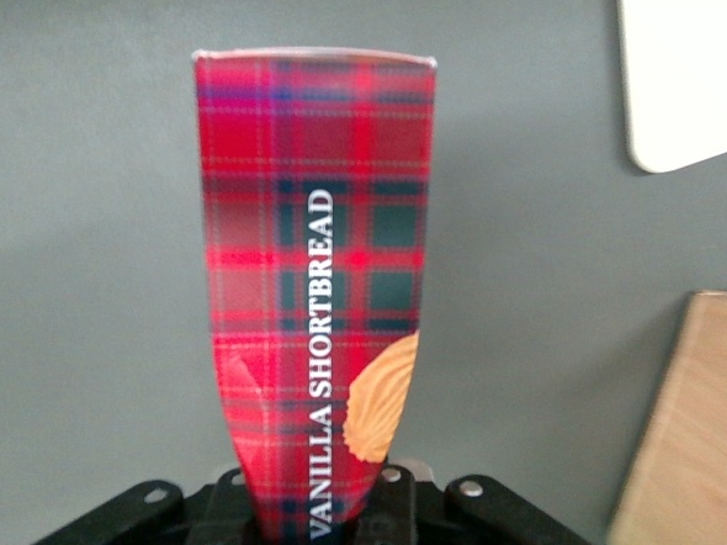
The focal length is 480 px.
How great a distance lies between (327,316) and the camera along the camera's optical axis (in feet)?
0.292

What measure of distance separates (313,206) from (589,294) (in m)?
0.480

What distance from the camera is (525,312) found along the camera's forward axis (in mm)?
490

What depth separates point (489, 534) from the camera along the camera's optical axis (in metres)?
0.096

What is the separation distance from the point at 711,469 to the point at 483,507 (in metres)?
0.521

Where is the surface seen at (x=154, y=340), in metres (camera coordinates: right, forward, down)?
(-0.190, 0.431, 0.062)

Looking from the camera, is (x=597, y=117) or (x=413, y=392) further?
(x=413, y=392)

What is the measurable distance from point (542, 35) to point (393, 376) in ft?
1.351

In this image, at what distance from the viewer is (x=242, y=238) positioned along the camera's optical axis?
3.31 inches

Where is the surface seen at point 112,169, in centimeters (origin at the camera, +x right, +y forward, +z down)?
(-20.2, 38.1, -8.3)

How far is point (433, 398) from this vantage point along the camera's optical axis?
50.4 centimetres

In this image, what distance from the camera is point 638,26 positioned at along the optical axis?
0.412 m

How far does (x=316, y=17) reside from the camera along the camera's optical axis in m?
0.374

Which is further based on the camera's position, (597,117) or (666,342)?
(666,342)

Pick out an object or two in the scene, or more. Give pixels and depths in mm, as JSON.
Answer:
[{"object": "grey tabletop", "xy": [73, 287], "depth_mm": 404}, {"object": "cabinet", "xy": [688, 435], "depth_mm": 507}, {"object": "tray", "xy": [688, 64], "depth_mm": 430}, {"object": "tartan box", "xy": [319, 287], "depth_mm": 88}]

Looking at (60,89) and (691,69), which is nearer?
(60,89)

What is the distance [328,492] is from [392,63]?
81mm

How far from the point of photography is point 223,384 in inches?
3.57
